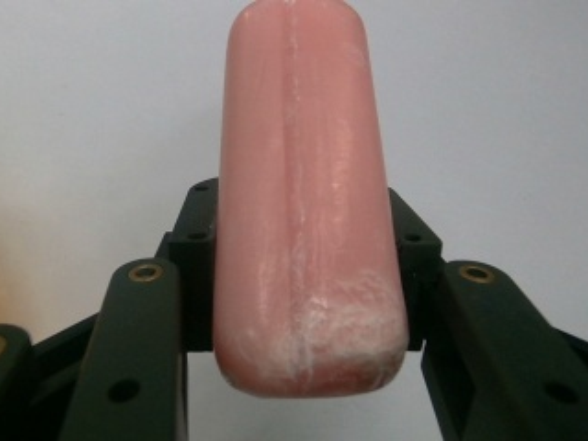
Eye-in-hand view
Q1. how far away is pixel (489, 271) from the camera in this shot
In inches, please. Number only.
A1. 3.1

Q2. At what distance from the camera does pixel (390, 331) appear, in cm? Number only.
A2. 7.2

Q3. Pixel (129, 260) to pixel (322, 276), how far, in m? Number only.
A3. 0.139

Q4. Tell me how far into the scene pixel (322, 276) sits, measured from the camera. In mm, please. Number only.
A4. 73

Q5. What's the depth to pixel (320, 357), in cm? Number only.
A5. 6.8

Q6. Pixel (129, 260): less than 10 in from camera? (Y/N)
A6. Y

